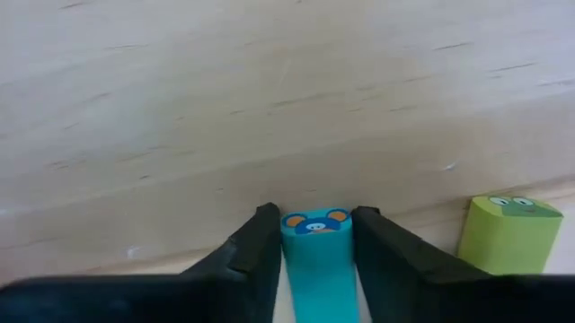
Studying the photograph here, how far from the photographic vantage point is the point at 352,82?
9.2cm

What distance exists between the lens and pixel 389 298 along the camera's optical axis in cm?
7.3

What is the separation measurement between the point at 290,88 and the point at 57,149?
85 millimetres

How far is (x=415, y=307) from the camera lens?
0.200ft

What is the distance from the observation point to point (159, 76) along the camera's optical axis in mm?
93

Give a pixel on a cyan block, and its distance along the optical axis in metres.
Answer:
[316, 256], 0.092 metres

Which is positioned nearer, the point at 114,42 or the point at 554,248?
the point at 114,42

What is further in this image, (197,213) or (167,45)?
(197,213)

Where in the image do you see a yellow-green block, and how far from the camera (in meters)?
(510,235), 0.095 meters

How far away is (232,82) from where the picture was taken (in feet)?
0.305

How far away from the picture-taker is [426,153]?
10.0 cm

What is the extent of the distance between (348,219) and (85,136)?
0.311ft

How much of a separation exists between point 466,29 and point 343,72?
0.038 meters

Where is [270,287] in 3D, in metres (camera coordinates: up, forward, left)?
(-0.035, 0.082, 0.005)

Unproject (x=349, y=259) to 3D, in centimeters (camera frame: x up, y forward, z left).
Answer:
(-3.1, 9.4, -1.9)

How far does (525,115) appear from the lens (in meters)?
0.095

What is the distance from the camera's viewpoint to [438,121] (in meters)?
0.096

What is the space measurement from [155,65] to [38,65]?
3.8 centimetres
